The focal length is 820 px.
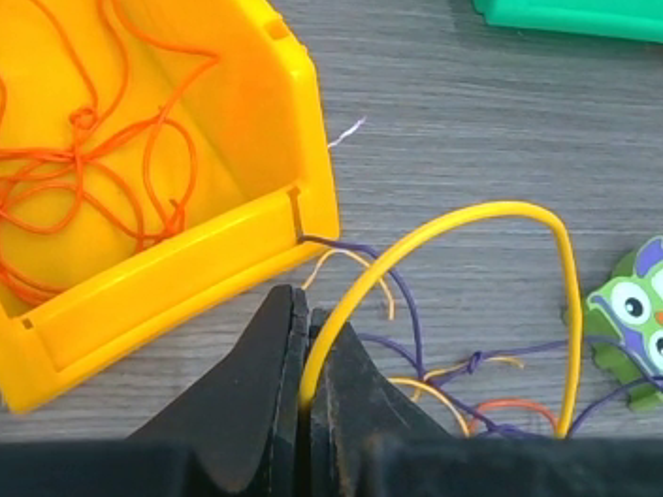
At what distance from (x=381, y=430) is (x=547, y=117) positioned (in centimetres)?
30.9

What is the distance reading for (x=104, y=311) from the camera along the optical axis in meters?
0.24

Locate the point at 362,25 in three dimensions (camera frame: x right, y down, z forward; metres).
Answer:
(0.014, -0.100, 0.362)

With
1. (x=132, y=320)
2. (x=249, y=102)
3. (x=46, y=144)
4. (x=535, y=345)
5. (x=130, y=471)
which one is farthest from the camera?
(x=535, y=345)

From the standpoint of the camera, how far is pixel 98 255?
284 mm

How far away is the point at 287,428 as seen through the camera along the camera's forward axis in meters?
0.09

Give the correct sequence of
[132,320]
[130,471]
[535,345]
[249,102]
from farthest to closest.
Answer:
[535,345], [249,102], [132,320], [130,471]

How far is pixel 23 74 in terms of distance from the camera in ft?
0.99

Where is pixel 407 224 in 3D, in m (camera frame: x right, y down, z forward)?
(0.030, -0.010, 0.327)

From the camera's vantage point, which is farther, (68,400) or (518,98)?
(518,98)

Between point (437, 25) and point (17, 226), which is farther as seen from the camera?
point (437, 25)

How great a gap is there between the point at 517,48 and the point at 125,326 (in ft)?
0.78

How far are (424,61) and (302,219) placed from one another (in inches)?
5.20

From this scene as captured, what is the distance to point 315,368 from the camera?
0.11m

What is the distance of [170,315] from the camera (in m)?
0.25

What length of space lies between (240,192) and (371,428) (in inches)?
8.97

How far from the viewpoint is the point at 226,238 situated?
0.26 meters

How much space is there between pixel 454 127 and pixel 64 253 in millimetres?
172

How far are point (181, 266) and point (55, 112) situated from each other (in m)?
0.09

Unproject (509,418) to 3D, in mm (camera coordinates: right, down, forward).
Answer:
(66, 63, 305)

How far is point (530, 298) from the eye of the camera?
12.95 inches

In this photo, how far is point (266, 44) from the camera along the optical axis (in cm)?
24.6

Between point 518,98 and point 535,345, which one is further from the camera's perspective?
point 518,98
